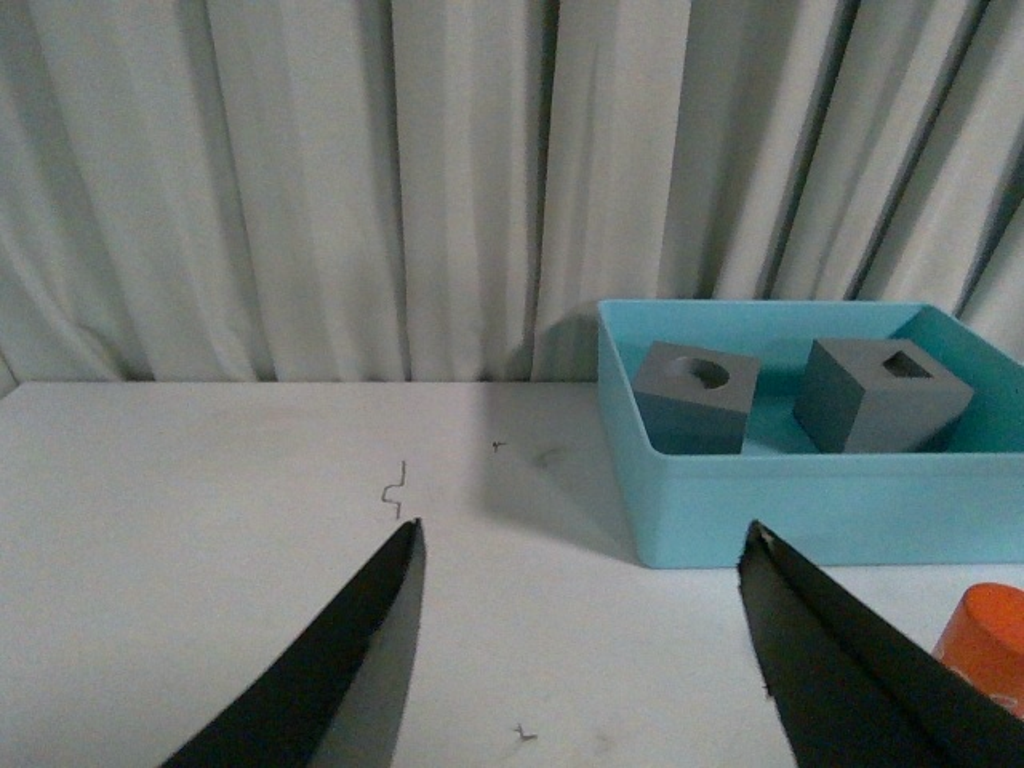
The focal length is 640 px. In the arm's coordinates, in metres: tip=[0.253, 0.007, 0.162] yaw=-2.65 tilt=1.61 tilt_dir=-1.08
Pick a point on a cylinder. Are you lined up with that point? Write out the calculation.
Cylinder: at (986, 640)
Going straight down, the gripper lands: below the picture
Offset right in the picture ≈ 0.219 m
Offset up in the picture ≈ 0.128 m
Picture right, in the arm's axes = (cos(yaw), sin(yaw)) = (cos(-2.65), sin(-2.65)) = (-0.882, -0.472)
Picture up, in the arm's axes = (-sin(yaw), cos(yaw)) = (0.472, -0.882)
Move = offset right × picture right + offset up × picture up = 0.219 × (-0.882, -0.472) + 0.128 × (0.472, -0.882) = (-0.133, -0.216) m
Target = tip + move = (0.253, 0.007) + (-0.133, -0.216) = (0.120, -0.209) m
Length of the move = √((-0.133)² + (-0.216)²) = 0.254 m
Lined up (within 0.02 m)? 0.254 ≥ 0.02, so no
